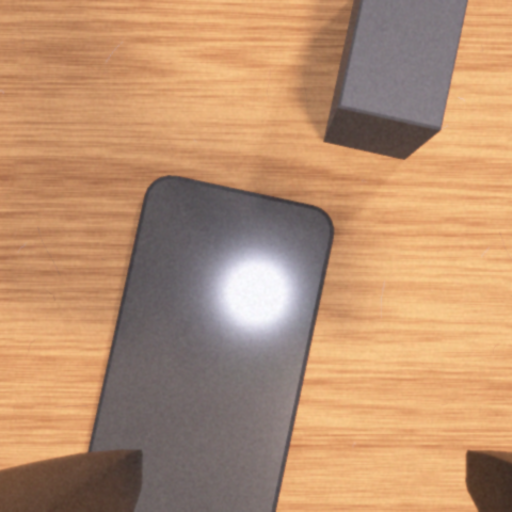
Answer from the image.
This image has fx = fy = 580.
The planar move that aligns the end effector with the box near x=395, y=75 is 0.031 m right and 0.109 m up.
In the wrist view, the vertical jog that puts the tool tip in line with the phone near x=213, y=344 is 0.020 m up.
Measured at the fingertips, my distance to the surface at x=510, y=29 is 0.191 m.
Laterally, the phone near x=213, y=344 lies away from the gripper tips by 0.030 m left.
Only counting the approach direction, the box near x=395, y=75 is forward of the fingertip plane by 0.036 m.
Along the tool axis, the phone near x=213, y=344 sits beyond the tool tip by 0.077 m.
